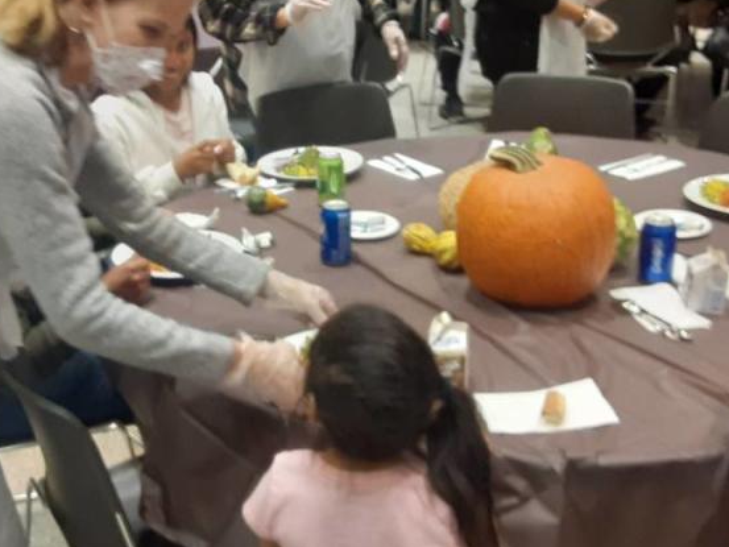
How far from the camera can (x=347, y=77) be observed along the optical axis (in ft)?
11.5

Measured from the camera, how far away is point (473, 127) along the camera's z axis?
19.9 ft

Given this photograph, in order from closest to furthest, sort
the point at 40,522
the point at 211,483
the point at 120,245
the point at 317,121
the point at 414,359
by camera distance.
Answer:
the point at 414,359
the point at 211,483
the point at 120,245
the point at 40,522
the point at 317,121

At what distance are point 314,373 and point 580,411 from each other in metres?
0.46

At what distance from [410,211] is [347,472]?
109 centimetres

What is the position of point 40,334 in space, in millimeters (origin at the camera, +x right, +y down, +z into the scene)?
(-705, 132, 2140)

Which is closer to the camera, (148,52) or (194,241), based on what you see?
(148,52)

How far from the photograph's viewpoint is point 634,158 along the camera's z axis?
8.98ft

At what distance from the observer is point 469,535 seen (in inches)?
56.0

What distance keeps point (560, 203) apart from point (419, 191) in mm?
755

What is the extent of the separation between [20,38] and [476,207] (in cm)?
88

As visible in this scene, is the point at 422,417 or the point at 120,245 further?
the point at 120,245

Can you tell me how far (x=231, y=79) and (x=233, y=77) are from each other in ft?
0.12

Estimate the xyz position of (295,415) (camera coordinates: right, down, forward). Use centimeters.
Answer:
(-11, 23, 163)

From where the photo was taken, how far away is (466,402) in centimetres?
146

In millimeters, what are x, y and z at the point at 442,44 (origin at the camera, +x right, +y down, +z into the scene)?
(491, -1459, 6423)

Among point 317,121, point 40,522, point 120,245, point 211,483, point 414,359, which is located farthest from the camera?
point 317,121

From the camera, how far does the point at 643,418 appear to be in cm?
160

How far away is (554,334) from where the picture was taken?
1851 mm

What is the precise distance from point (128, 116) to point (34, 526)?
46.6 inches

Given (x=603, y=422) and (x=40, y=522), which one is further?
(x=40, y=522)

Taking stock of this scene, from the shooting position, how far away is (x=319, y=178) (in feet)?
8.09

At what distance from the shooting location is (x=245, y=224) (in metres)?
2.35
